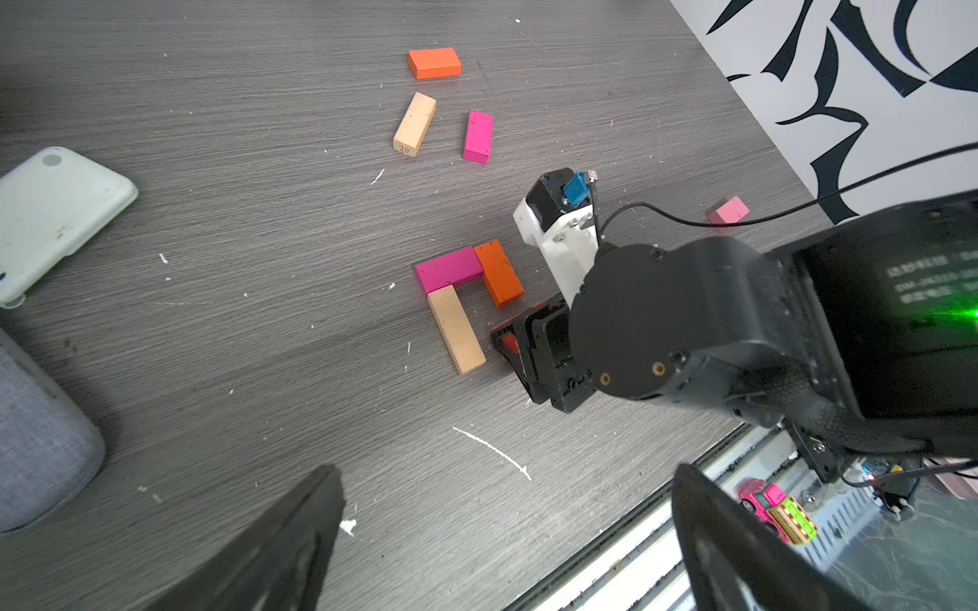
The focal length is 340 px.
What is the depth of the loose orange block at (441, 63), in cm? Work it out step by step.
Physical size ≈ 6.5 cm
Edges: (409, 65), (460, 62)
Size in the image = √((460 - 409)² + (65 - 62)²) = 51 px
Distance from the camera = focal length · physical size / size in the image = 340 · 6.5 / 51 = 43.3 cm
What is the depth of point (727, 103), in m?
0.614
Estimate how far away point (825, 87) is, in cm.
57.8
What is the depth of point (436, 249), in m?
0.346
